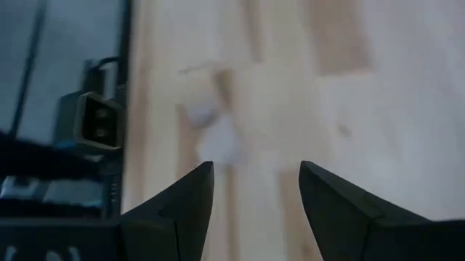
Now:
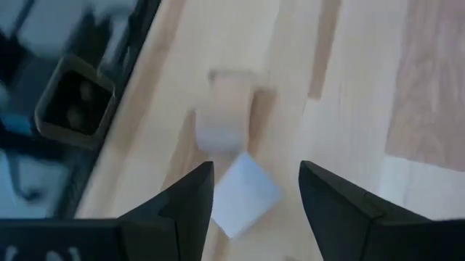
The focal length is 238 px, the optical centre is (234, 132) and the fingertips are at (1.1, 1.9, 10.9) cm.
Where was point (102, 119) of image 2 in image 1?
[117, 133]
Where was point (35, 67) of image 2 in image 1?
[65, 108]
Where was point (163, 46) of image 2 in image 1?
[145, 69]
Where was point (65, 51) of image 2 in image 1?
[81, 92]
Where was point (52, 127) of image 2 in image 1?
[90, 142]
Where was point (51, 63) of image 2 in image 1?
[75, 101]
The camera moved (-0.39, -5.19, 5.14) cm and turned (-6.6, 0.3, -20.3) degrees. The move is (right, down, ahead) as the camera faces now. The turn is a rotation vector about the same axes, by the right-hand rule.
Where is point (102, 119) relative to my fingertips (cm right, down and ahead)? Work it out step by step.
In image 1: (117, 133)
Lens distortion: small
With the camera's turn undone = (117, 133) rotated by (6.6, -0.3, 20.3) degrees = (125, 64)
Shift in y = 64 − 119 = -55 px
Pixels from centre = 64 − 132 = -68 px
Depth = (focal length × move down − pixels from centre × move ahead) ÷ shift = (238 × (-5.19) − (-68) × 5.14) ÷ (-55) = (-1235.22 − (-349.52)) ÷ (-55) = -885.7 ÷ (-55) = 16.1 cm
Right of the camera = (x − centre x) × depth ÷ focal length = (102 − 234) × 16.1 ÷ 238 = -8.9 cm
Down from the camera = (y − centre y) × depth ÷ focal length = (119 − 132) × 16.1 ÷ 238 = -0.9 cm
From the fingertips = (right, down, depth) − fingertips = (-8.9, -0.9, 16.1) − (1.1, 1.9, 10.9) = (-10.0, -2.8, 5.2) cm
Between the fingers? no
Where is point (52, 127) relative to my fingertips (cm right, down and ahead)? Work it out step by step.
In image 1: (90, 142)
Lens distortion: small
With the camera's turn undone = (90, 142) rotated by (6.6, -0.3, 20.3) degrees = (97, 63)
Shift in y = 63 − 127 = -64 px
Pixels from centre = 63 − 132 = -69 px
Depth = (focal length × move down − pixels from centre × move ahead) ÷ shift = (238 × (-5.19) − (-69) × 5.14) ÷ (-64) = (-1235.22 − (-354.66)) ÷ (-64) = -880.56 ÷ (-64) = 13.8 cm
Right of the camera ≈ -10.8 cm
Down from the camera ≈ -0.3 cm
From the fingertips = (right, down, depth) − fingertips = (-10.8, -0.3, 13.8) − (1.1, 1.9, 10.9) = (-11.9, -2.2, 2.9) cm
Between the fingers? no
